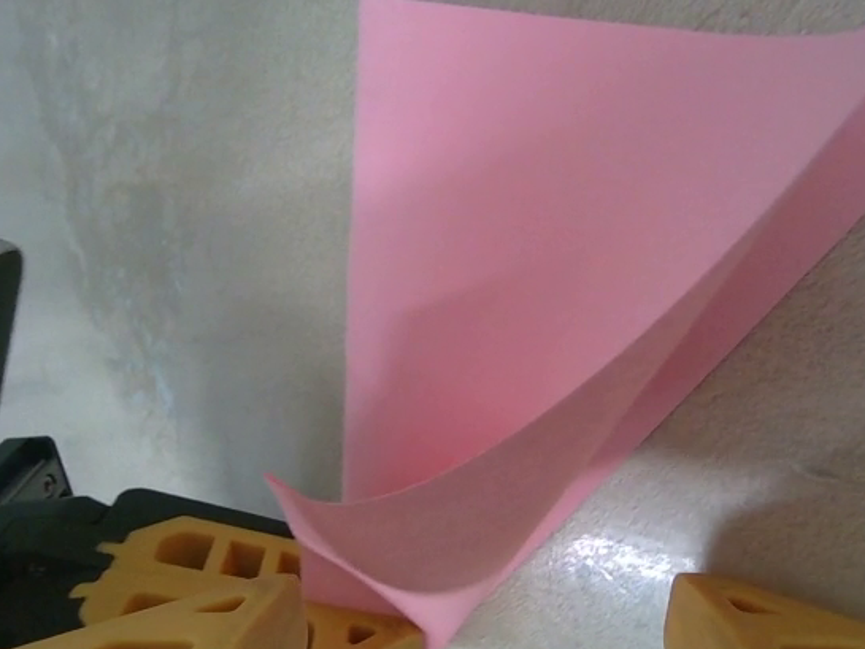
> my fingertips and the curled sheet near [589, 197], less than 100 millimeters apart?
Yep.
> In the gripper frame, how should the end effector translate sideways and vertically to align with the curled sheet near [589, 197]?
Right: 15 millimeters / up: 55 millimeters.
